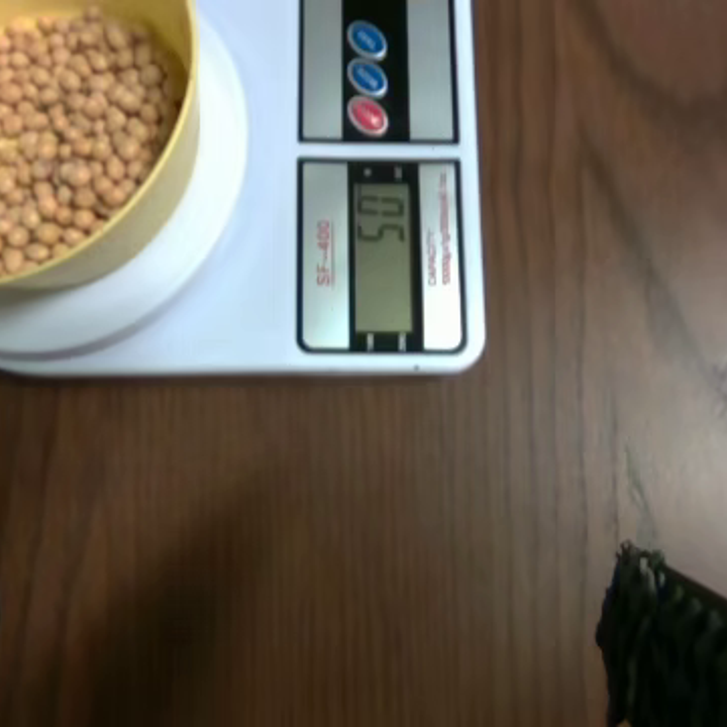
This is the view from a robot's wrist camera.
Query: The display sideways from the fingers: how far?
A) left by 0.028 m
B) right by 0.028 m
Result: B
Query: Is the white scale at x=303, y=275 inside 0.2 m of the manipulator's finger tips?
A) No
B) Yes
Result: B
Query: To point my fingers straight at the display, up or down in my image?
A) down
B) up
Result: B
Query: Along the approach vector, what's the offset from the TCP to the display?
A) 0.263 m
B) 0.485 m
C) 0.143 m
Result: C
